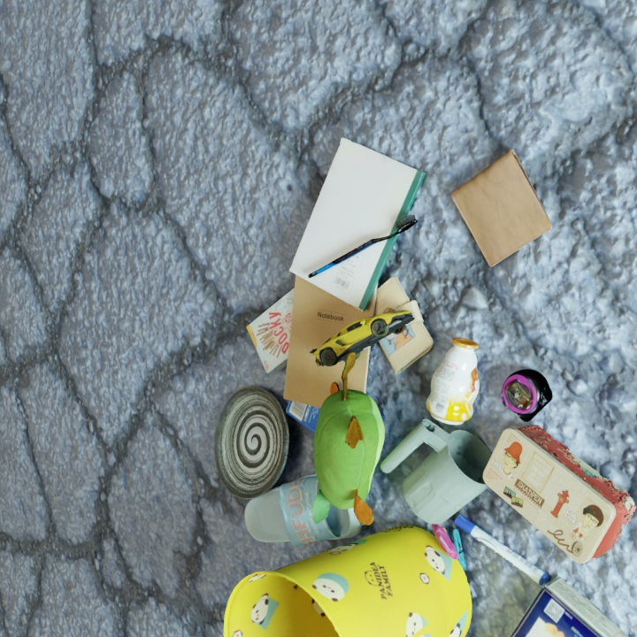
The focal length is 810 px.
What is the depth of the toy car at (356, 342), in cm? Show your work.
Edge pixels: (314, 360), (412, 313)
Real size ≈ 14.6 cm
Apparent size = √((412 - 314)² + (360 - 313)²) = 109 px
Distance = focal length × real size / apparent size = 810 × 14.6 / 109 = 108.5 cm
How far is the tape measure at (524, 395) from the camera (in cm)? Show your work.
Edge pixels: (508, 409), (542, 375)
Real size ≈ 6.0 cm
Apparent size = √((542 - 508)² + (409 - 375)²) = 48 px
Distance = focal length × real size / apparent size = 810 × 6.0 / 48 = 101.2 cm
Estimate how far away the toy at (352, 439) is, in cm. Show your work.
Edge pixels: (352, 353), (345, 509)
Real size ≈ 20.8 cm
Apparent size = √((352 - 345)² + (509 - 353)²) = 156 px
Distance = focal length × real size / apparent size = 810 × 20.8 / 156 = 108.0 cm
